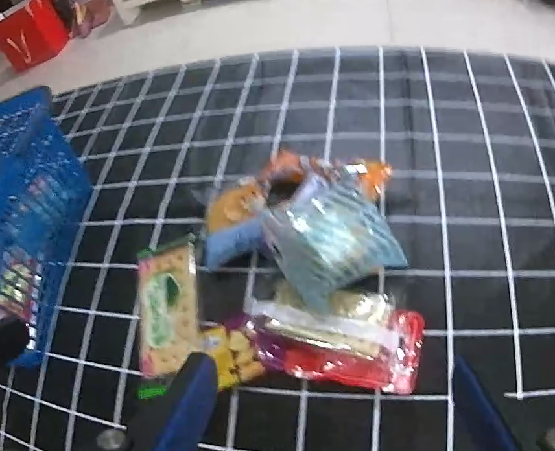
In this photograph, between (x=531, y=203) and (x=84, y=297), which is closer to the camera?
(x=531, y=203)

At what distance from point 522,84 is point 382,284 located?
29.0cm

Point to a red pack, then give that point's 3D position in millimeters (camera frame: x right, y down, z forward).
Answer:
(365,352), at (56, 83, 243)

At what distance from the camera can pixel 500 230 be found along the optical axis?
0.929 ft

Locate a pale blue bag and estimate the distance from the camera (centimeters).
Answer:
[332,236], 25.2 centimeters

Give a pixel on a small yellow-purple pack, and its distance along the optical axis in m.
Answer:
(235, 359), 0.271 m

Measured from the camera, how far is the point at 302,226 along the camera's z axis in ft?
0.836

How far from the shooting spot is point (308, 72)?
0.433 metres

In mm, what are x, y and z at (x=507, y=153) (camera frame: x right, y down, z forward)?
(209, -71, 319)

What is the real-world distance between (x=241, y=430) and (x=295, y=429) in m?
0.039

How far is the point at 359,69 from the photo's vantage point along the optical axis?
418mm

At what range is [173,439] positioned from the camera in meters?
0.077

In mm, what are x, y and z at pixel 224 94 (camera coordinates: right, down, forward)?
(-64, -153, 445)

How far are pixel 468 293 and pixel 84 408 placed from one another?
32.8 centimetres

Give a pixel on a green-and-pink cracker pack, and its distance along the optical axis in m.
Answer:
(166, 306), 0.298 m

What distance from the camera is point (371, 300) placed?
0.259 m

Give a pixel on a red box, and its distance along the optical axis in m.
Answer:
(30, 31), 1.551 m

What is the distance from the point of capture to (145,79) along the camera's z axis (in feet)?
1.666

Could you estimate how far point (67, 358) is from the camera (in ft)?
1.032

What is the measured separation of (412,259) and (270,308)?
0.373 ft

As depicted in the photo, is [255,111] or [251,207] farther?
[255,111]
